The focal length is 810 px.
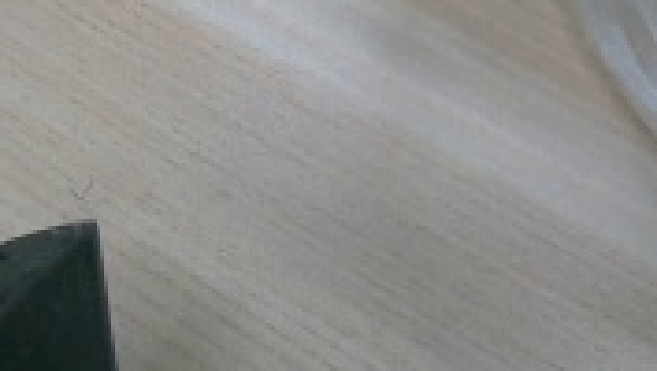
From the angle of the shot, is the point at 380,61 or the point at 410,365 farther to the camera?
the point at 380,61

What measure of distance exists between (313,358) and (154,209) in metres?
0.031

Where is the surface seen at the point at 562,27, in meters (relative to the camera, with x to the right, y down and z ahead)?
(0.036, -0.024, 0.120)

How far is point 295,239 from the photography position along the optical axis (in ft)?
0.358

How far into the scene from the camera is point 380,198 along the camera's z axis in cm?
11.0

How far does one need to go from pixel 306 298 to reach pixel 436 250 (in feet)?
0.059

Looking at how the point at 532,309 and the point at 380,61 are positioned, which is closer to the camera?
the point at 532,309

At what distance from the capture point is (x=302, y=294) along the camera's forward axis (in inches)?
4.15

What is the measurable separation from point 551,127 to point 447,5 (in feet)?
0.087

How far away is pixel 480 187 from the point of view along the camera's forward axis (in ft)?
0.360

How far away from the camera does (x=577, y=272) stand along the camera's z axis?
0.335ft

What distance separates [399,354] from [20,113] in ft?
0.216

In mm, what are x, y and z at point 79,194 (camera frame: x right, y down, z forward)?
(-34, 1, 116)

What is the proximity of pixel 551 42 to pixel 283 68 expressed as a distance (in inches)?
1.59

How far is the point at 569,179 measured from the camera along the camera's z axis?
0.108 m

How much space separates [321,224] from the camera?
110 mm

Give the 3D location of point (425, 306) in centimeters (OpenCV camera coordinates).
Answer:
(1.3, 1.6, 10.3)

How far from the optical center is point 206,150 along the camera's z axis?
117 mm

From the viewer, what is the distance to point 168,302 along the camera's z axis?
107 millimetres

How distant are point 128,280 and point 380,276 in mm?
33
